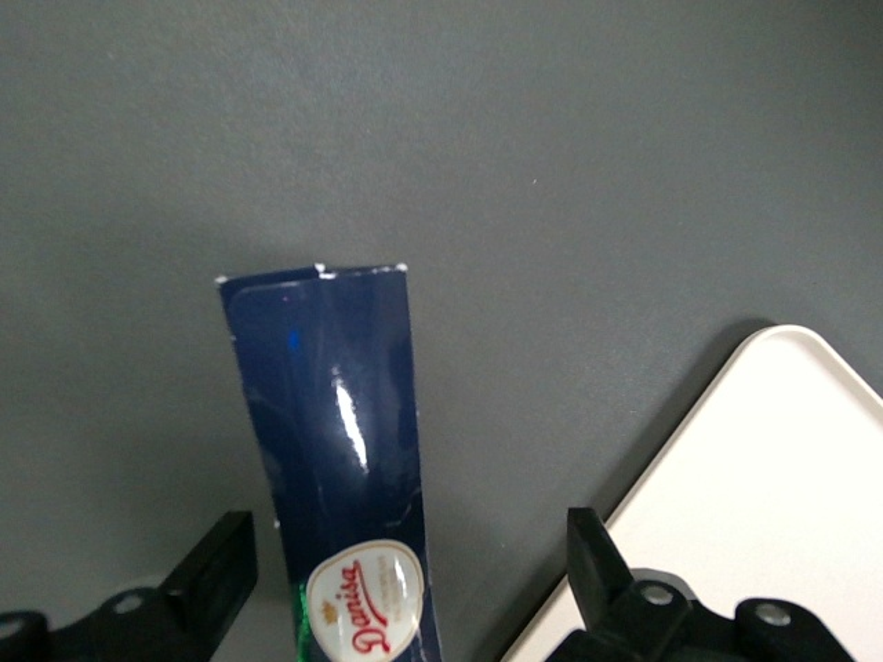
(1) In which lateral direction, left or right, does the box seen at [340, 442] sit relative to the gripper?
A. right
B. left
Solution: B
